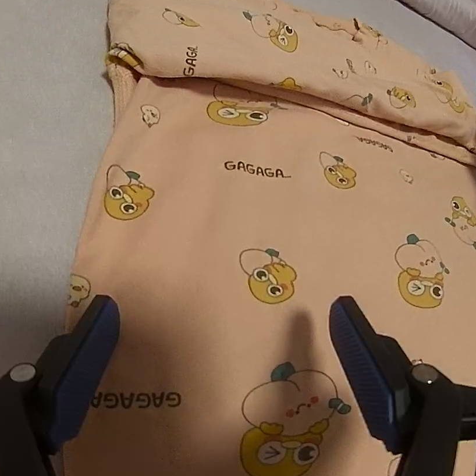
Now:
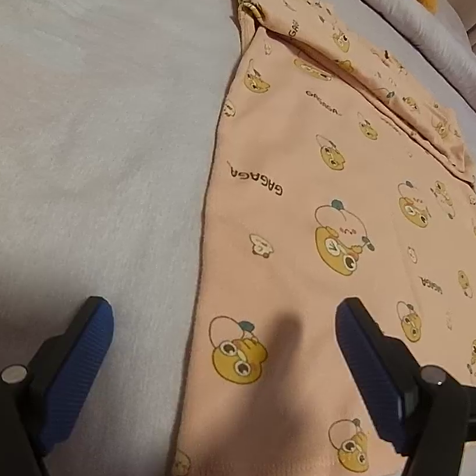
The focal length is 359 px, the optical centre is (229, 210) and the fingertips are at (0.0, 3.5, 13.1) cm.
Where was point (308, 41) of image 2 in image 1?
[218, 73]
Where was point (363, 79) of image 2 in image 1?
[321, 93]
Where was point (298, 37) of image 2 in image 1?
[201, 73]
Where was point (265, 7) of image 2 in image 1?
[139, 47]
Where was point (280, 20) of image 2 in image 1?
[167, 57]
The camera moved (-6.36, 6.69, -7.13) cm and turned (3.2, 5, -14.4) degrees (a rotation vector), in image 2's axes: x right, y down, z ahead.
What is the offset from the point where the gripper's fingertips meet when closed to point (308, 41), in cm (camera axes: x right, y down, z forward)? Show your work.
Match in image 1: (218, 73)
Lens distortion: too large to triangulate
Depth ≈ 24.3 cm
Right of the camera ≈ 5.9 cm
Down from the camera ≈ -12.6 cm
From the fingertips = (right, down, depth) - fingertips = (5.9, -12.6, 24.3) - (0.0, 3.5, 13.1) = (5.9, -16.1, 11.2) cm
Between the fingers? no
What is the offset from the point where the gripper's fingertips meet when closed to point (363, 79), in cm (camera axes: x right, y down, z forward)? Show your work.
Match in image 1: (321, 93)
Lens distortion: too large to triangulate
Depth ≈ 27.2 cm
Right of the camera ≈ 11.3 cm
Down from the camera ≈ -11.0 cm
From the fingertips = (right, down, depth) - fingertips = (11.3, -11.0, 27.2) - (0.0, 3.5, 13.1) = (11.3, -14.5, 14.1) cm
Between the fingers? no
